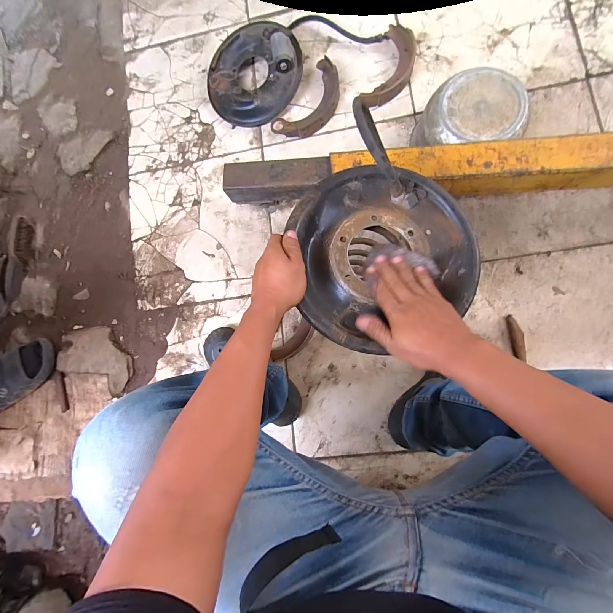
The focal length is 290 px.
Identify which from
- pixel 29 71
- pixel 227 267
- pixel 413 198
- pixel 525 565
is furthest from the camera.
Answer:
pixel 29 71

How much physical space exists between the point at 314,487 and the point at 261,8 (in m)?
1.18

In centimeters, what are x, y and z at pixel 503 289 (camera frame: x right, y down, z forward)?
(44.9, -3.9, 67.1)

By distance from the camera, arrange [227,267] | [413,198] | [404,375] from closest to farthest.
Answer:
[413,198]
[404,375]
[227,267]

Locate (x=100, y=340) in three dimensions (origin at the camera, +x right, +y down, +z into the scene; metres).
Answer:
(-0.551, 0.091, 0.784)

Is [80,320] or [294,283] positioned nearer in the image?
[294,283]

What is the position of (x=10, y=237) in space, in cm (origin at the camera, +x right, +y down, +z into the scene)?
(-85.8, -20.1, 84.9)

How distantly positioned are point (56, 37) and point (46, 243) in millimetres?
685

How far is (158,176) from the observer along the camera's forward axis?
2.735 ft

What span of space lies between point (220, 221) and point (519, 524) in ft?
2.61

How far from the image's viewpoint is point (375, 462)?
66.3 cm

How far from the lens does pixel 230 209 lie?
77.9 centimetres

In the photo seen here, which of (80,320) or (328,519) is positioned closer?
(328,519)

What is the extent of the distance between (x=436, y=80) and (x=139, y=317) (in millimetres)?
979

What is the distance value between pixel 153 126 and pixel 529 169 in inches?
37.21

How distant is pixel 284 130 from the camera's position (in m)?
0.77

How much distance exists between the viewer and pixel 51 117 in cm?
89.1

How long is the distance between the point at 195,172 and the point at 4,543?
105.5 cm

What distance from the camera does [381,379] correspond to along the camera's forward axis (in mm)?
684

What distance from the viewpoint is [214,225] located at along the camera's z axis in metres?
0.79

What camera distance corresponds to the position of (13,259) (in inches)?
32.65

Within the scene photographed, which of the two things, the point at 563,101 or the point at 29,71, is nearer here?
the point at 563,101

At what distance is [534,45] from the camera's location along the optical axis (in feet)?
2.31
